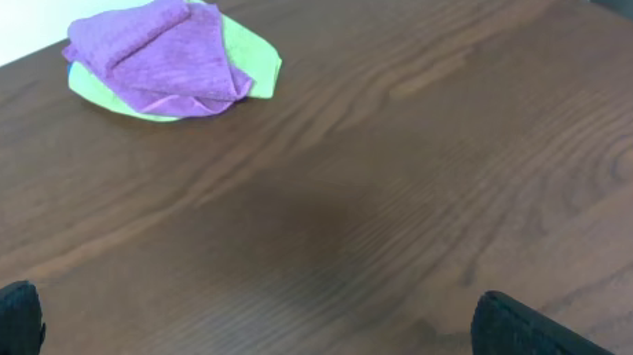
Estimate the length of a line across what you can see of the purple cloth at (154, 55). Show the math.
Actual size ≈ 12.2 cm
Edge pixels: (142, 7), (169, 115)
Size in the image = √((169 - 142)² + (115 - 7)²) = 111 px
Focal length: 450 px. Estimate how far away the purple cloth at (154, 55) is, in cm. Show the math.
Distance = focal length · actual size / size in the image = 450 · 12.2 / 111 = 49.5 cm
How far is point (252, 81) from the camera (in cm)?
46.4
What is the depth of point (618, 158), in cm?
37.9
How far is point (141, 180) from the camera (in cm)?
43.7
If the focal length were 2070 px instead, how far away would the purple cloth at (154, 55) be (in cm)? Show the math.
Distance = focal length · actual size / size in the image = 2070 · 12.2 / 111 = 227.5 cm
